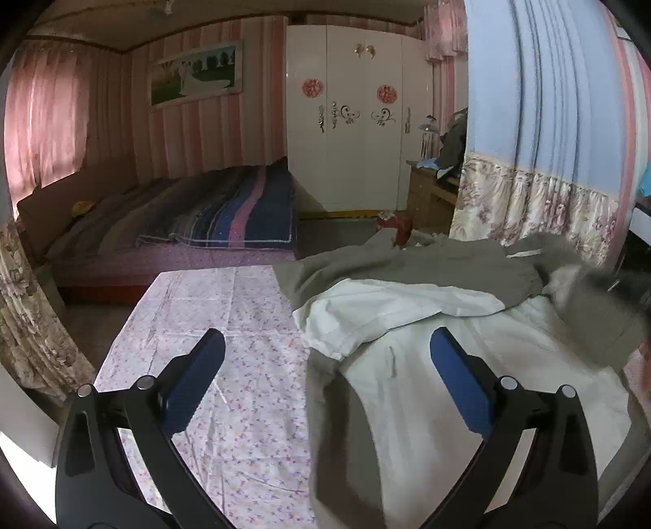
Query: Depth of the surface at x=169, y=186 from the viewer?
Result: 2.2m
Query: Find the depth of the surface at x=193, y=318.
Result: 0.4m
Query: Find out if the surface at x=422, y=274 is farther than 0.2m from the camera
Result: yep
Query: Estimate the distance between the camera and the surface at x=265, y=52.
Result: 2.1m
